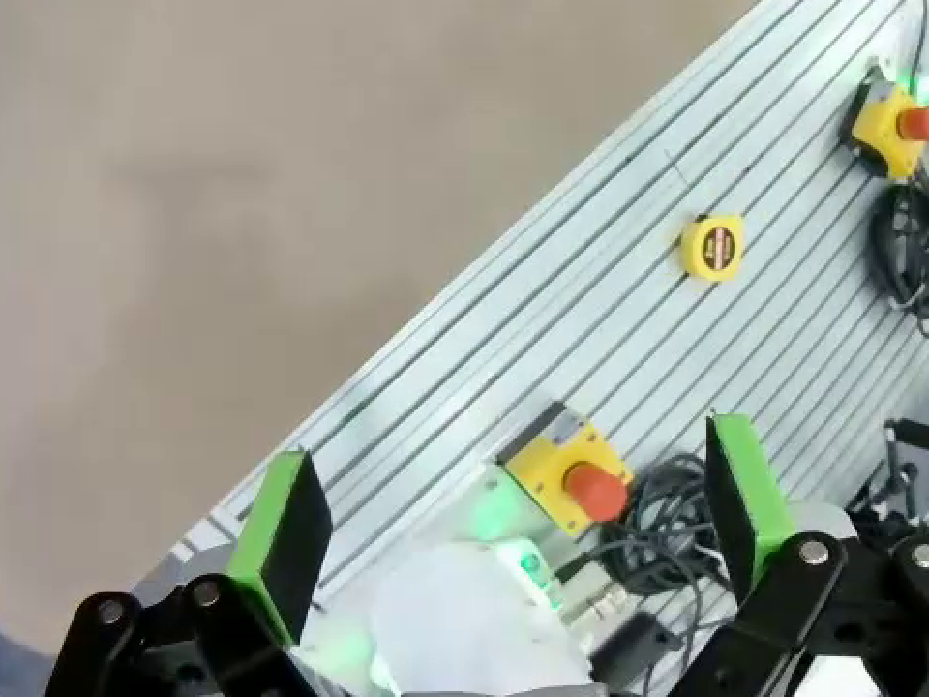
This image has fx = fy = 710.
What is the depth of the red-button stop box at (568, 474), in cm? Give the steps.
True span ≈ 7.2 cm
Opposite edges: (538, 502), (604, 441)
Apparent span = √((604 − 538)² + (502 − 441)²) = 90 px
Distance from the camera = focal length × true span / apparent span = 710 × 7.2 / 90 = 56.8 cm
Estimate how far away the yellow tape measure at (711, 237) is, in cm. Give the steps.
True span ≈ 6.0 cm
Opposite edges: (711, 213), (711, 281)
Apparent span = 281 − 213 = 68 px
Distance from the camera = focal length × true span / apparent span = 710 × 6.0 / 68 = 62.6 cm
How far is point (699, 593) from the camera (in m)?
0.650
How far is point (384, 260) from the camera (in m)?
0.379
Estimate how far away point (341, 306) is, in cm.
37.3
